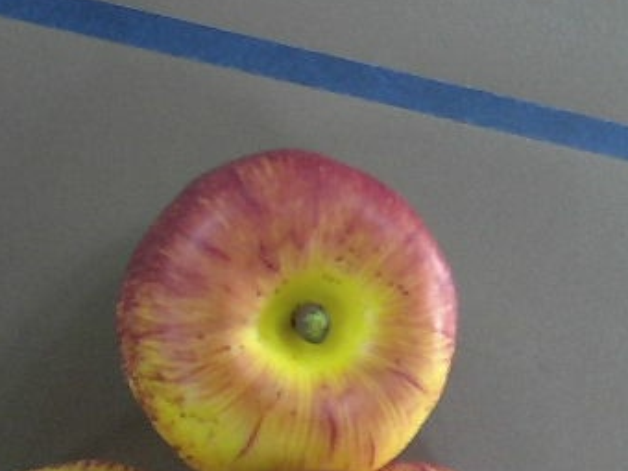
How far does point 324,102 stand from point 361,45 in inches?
0.71

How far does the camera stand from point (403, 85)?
22.1 cm

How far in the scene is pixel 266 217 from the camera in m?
0.148

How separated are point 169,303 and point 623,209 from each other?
0.138 metres

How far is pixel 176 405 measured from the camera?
14.6 centimetres

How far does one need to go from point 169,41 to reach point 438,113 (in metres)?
0.071

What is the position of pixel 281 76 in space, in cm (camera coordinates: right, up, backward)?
(-0.8, 4.0, -21.5)

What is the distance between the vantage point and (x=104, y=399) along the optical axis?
0.201 m

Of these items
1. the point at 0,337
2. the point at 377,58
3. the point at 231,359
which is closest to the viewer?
the point at 231,359

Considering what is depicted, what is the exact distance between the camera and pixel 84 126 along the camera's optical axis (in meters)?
0.206

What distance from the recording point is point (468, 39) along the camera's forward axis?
0.743 ft

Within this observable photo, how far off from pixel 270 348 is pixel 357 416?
1.9cm

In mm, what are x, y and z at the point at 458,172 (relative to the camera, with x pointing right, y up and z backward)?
(37, 16, -224)

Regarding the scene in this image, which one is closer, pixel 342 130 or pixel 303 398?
pixel 303 398

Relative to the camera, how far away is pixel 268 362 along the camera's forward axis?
147mm

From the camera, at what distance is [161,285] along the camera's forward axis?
14.7cm

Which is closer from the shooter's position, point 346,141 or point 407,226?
point 407,226

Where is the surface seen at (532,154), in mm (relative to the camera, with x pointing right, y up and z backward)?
(57, 21, -228)

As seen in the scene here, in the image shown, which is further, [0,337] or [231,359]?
[0,337]

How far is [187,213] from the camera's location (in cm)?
15.1

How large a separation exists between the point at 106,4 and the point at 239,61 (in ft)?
0.117

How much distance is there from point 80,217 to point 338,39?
79 mm

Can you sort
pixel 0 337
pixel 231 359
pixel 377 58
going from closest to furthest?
1. pixel 231 359
2. pixel 0 337
3. pixel 377 58
